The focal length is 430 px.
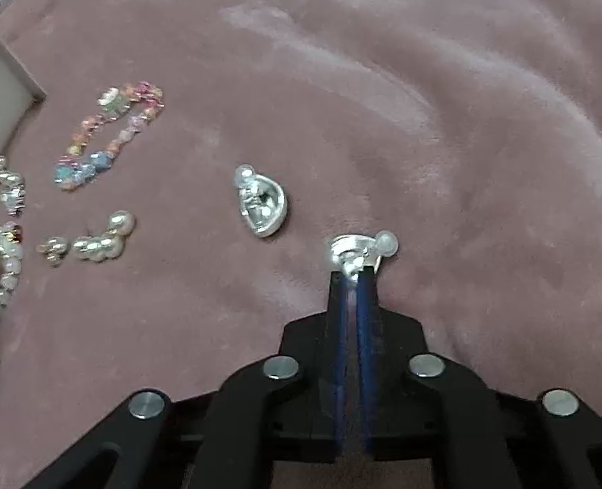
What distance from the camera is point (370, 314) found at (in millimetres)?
105

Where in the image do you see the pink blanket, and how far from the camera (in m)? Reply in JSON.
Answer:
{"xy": [560, 56], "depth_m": 0.144}

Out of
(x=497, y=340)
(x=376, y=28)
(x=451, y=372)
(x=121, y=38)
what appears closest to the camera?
(x=451, y=372)

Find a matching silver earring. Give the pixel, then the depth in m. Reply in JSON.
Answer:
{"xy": [264, 203], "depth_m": 0.168}

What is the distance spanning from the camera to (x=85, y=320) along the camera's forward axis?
6.94 inches

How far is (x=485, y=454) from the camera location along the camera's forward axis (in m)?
0.06

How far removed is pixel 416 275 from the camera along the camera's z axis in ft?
0.45

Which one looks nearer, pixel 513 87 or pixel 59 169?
pixel 513 87

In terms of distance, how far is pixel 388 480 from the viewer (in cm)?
10.7

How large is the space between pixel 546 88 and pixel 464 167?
50 mm

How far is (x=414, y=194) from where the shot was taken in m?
0.15

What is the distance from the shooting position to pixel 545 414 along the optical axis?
6.5 centimetres

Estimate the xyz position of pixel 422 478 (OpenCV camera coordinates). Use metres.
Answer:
(0.031, 0.067, 0.104)

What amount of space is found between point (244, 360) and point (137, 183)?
0.389ft

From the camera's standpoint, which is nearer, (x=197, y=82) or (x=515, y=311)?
(x=515, y=311)

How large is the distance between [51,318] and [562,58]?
10.43 inches

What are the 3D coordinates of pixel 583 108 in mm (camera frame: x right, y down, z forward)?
(108, -49, 132)

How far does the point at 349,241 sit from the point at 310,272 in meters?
0.02

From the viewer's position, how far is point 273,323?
0.477 feet
